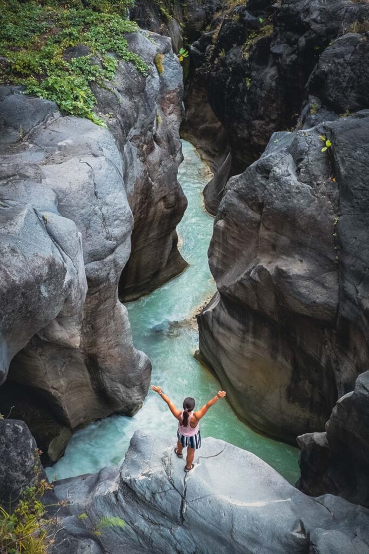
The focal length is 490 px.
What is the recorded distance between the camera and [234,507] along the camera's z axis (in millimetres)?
6383

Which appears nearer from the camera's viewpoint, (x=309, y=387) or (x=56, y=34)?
(x=309, y=387)

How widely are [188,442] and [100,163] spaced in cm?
503

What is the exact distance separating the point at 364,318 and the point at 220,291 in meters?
3.72

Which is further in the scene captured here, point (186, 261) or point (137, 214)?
point (186, 261)

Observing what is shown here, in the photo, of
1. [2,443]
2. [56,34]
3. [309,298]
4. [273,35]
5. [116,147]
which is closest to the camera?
[2,443]

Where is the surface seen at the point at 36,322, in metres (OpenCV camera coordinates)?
(-2.14, 0.66, 7.13)

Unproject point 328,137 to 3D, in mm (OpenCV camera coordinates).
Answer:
(2405, -2337, 8258)

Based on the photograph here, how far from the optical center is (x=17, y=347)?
7.13m

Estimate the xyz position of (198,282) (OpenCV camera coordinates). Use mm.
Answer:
(436, 176, 15320)

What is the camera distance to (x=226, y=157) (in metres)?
20.7

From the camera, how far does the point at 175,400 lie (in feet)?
36.6

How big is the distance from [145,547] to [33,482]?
173 centimetres

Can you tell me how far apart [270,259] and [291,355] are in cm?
203

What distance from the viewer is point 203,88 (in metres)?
23.2

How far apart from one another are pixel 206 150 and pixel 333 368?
16036mm

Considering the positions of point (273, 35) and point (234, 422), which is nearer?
point (234, 422)

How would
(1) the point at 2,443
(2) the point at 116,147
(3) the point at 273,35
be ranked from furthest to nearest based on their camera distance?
(3) the point at 273,35, (2) the point at 116,147, (1) the point at 2,443

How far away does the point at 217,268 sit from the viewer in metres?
10.8

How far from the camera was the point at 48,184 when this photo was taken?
26.7ft

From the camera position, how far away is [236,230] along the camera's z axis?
9.83m

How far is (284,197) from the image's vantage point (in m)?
8.35

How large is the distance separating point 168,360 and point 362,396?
6564mm
